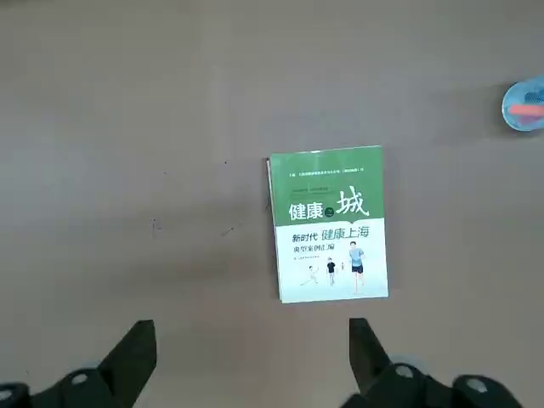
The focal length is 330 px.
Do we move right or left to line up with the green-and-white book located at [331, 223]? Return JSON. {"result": "right"}
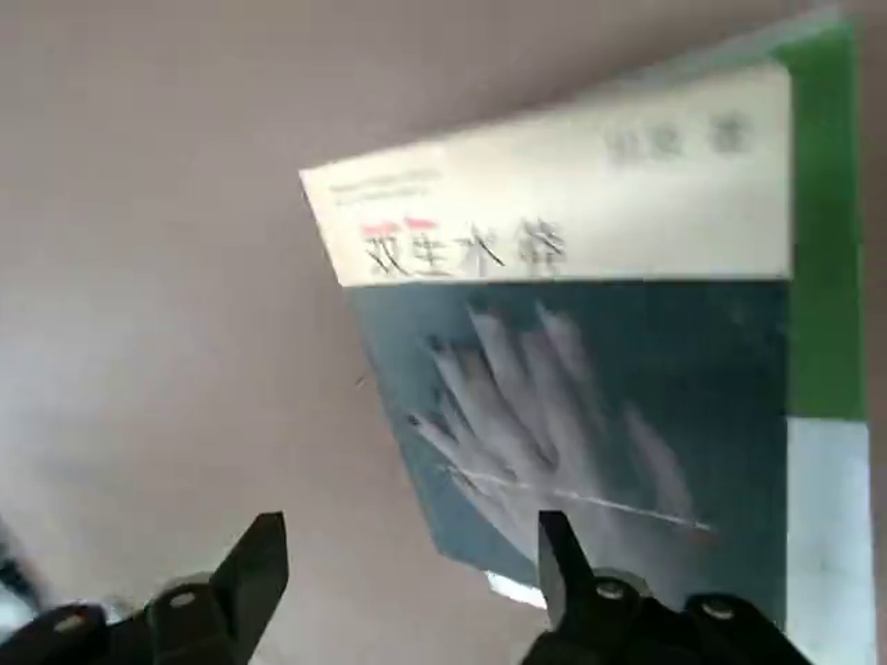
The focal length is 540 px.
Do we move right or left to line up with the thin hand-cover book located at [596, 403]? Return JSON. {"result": "right"}
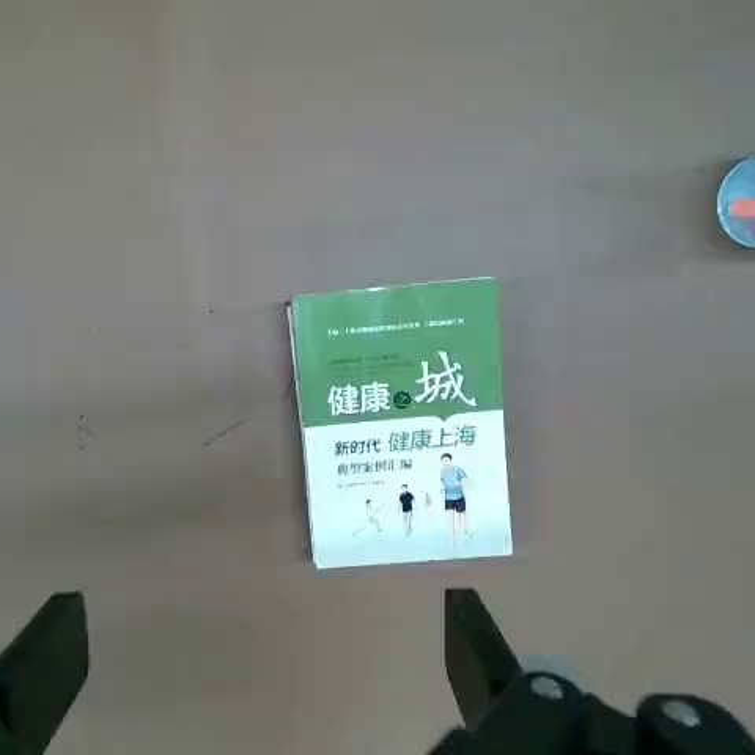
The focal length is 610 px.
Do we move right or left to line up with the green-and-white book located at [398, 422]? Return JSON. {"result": "right"}
